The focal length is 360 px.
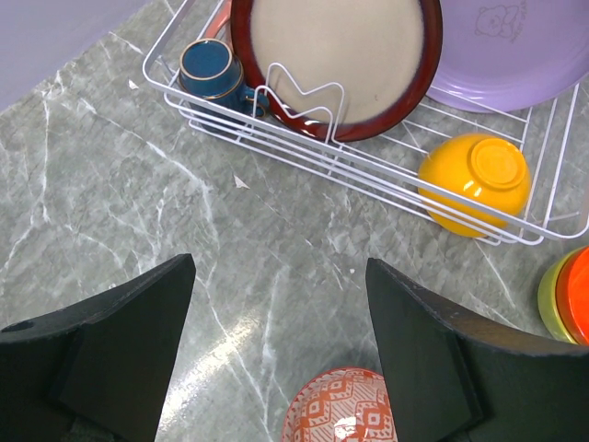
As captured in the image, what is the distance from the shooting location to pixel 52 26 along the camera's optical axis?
42.7 centimetres

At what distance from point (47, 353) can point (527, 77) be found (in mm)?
491

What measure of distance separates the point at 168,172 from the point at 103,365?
367mm

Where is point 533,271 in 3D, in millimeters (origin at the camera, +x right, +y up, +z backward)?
(261, -52, -388)

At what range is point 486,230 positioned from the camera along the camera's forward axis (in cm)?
34.5

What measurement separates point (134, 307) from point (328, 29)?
0.33m

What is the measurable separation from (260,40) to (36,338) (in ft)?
1.21

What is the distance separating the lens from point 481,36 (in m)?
0.38

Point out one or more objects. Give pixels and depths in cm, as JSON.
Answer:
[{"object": "patterned bowl", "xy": [339, 412], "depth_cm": 34.0}, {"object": "red-orange bowl", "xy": [575, 295], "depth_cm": 30.4}]

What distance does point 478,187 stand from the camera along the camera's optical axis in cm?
33.2

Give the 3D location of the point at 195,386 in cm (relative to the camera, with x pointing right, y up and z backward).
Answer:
(-9.7, -16.2, -35.5)

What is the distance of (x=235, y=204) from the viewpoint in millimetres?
410

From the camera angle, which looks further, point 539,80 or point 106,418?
point 539,80

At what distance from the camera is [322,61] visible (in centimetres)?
35.9

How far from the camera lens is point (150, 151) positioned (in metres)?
0.43

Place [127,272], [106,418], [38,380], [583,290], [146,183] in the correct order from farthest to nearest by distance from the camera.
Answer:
[146,183] > [127,272] > [583,290] > [106,418] > [38,380]

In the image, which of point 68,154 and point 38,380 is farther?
point 68,154

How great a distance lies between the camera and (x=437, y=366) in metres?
0.08
